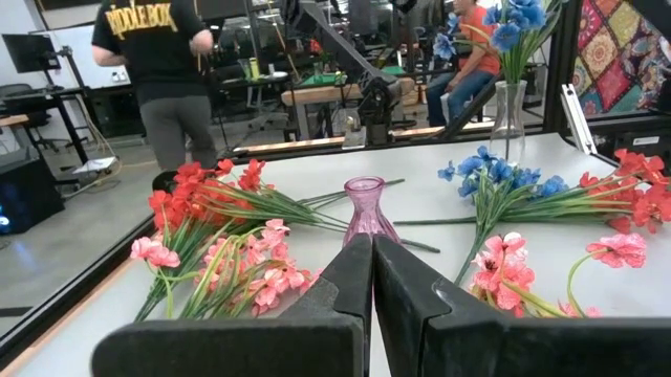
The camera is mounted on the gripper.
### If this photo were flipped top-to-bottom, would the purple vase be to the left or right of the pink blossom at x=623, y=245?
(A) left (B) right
(A) left

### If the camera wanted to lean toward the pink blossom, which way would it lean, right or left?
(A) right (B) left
(A) right

